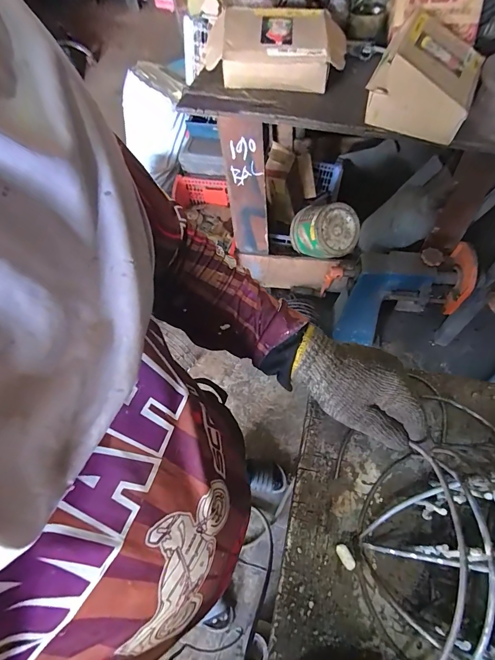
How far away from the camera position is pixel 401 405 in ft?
1.044

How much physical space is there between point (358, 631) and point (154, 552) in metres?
0.226

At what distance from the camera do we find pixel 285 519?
3.586 ft

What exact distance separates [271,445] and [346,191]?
131.8 cm

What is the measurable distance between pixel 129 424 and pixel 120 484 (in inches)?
1.51

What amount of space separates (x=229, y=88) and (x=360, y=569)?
42.81 inches

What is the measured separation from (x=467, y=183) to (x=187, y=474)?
3.476 ft

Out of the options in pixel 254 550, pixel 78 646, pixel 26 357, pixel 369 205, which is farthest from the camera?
pixel 369 205

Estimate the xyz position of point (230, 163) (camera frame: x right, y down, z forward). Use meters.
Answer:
(-0.035, -0.460, 1.060)

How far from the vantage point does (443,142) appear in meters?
0.801

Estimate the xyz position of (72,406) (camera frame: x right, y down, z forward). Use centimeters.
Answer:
(-7.8, 3.8, 16.6)

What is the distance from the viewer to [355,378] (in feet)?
1.080

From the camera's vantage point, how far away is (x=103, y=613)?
0.210m

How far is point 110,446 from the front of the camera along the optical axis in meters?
0.218

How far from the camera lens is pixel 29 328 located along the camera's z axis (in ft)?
0.527

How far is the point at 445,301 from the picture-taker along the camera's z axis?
3.510 feet

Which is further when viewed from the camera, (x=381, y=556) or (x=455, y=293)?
(x=455, y=293)

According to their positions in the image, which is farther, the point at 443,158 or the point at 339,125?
the point at 443,158

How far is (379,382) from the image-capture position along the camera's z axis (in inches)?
12.70

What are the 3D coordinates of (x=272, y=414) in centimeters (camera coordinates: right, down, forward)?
(10.8, 33.8, 130.2)

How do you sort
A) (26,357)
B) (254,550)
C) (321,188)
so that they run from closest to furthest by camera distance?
1. (26,357)
2. (254,550)
3. (321,188)

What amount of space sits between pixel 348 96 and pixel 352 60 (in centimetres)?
28.6

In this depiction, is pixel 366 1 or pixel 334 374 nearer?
pixel 334 374
